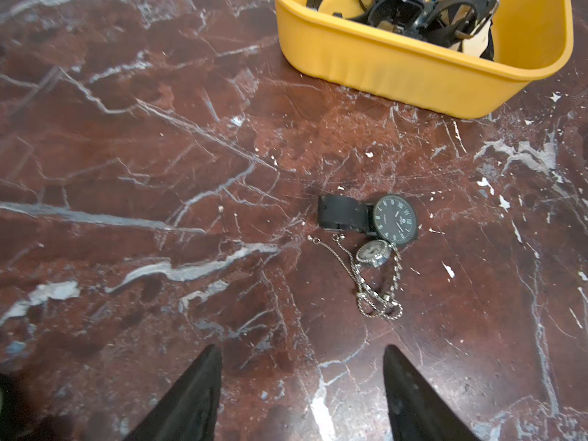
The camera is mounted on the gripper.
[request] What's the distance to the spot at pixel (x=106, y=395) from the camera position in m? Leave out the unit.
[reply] 0.168
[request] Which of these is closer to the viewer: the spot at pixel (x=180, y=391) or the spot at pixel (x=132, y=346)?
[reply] spot at pixel (x=180, y=391)
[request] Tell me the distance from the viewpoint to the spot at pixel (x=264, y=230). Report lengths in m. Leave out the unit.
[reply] 0.201
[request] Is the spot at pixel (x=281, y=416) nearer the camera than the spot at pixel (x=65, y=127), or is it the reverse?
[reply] spot at pixel (x=281, y=416)
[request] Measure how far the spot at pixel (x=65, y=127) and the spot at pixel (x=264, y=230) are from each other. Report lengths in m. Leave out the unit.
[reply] 0.191
